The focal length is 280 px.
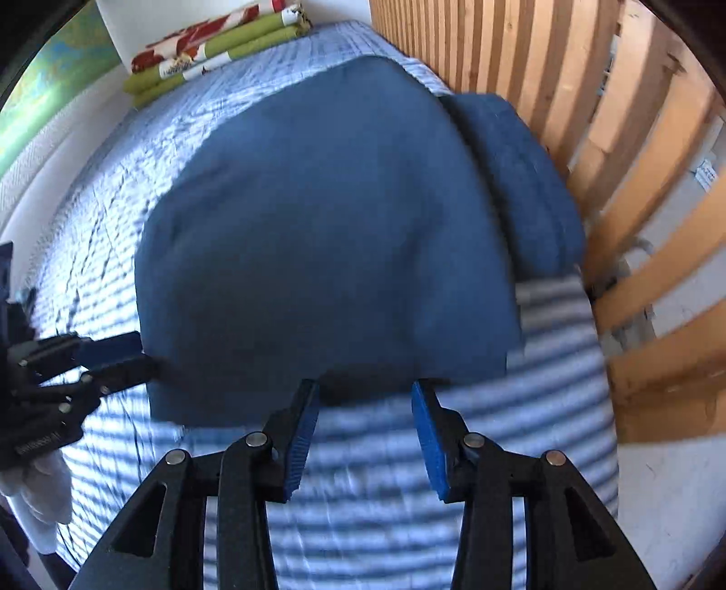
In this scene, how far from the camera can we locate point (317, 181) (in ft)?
0.446

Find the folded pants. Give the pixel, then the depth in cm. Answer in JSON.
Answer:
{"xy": [327, 236], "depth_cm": 13.0}

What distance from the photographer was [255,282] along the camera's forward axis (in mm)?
132

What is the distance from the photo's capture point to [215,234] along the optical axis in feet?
0.454

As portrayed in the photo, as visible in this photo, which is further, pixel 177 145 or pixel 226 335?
pixel 177 145

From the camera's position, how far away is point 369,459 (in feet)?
0.482

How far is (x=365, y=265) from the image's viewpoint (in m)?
0.126

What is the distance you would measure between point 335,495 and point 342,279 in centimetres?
12.4

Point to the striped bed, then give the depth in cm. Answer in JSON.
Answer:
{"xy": [386, 499], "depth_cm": 13.6}

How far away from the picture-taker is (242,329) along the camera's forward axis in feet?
0.434

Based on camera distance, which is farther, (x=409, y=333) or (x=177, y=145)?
(x=177, y=145)

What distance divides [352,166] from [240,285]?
0.279 ft

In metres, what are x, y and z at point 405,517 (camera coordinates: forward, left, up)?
(0.131, -0.025, -0.119)

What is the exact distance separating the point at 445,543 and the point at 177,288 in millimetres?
219

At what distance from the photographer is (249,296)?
5.19 inches

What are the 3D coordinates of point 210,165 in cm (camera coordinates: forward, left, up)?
(16.1, 11.1, 10.8)

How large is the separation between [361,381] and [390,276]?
0.051 metres

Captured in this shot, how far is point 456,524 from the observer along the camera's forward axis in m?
0.125
